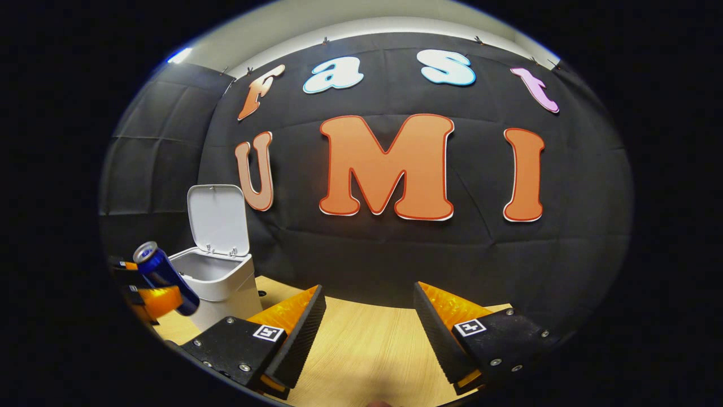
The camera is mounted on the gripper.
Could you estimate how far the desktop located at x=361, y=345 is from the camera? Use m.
0.376 m from the camera.
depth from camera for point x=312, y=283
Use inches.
24.8 in, roughly.
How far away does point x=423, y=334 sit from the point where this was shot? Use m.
Point x=423, y=334 sits about 0.409 m away.
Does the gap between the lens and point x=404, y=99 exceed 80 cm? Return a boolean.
false
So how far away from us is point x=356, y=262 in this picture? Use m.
Roughly 0.551 m from the viewpoint.
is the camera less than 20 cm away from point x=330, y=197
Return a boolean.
false
